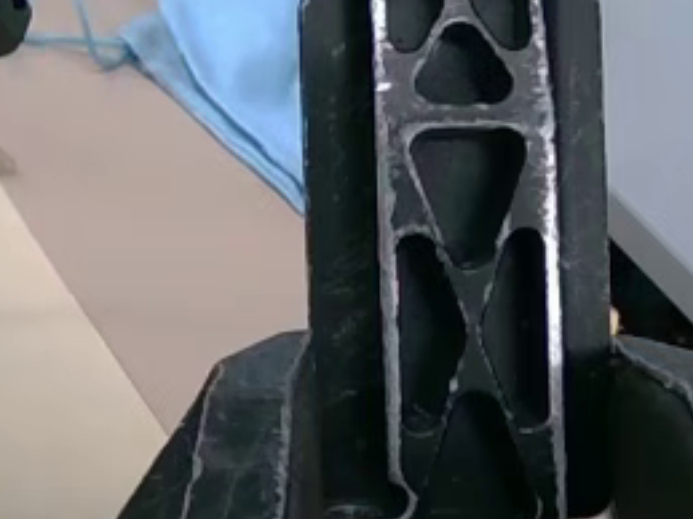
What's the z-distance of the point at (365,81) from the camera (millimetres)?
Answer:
Roughly 98 mm.
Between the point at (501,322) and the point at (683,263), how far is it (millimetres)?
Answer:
Roughly 769 mm.
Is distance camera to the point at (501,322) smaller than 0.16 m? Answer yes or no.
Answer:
Yes.
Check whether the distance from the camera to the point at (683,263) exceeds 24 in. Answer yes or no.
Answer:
Yes.
